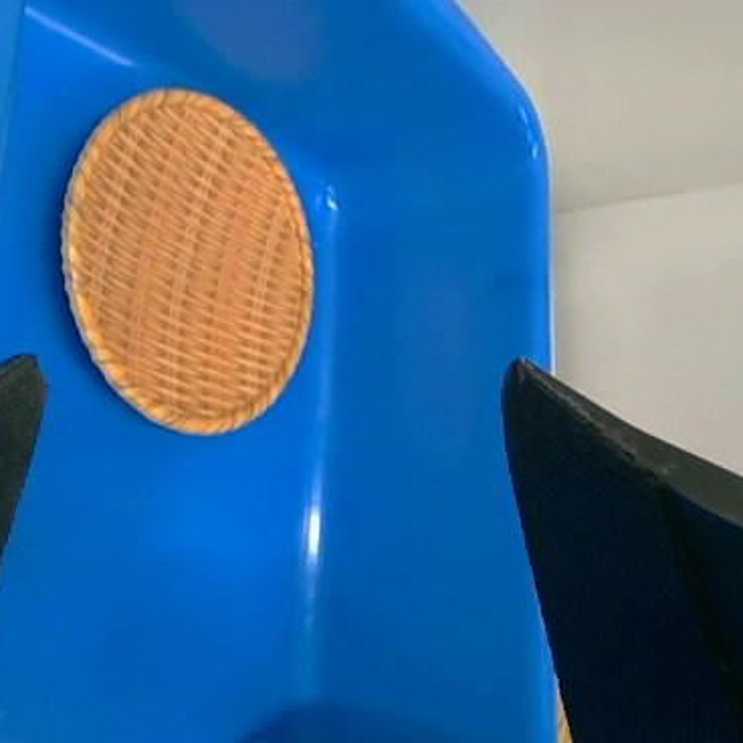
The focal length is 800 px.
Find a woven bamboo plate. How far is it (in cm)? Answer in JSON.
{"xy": [184, 229], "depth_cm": 41.6}
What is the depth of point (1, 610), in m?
0.325
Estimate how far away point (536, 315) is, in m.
0.455
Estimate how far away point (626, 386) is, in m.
0.834
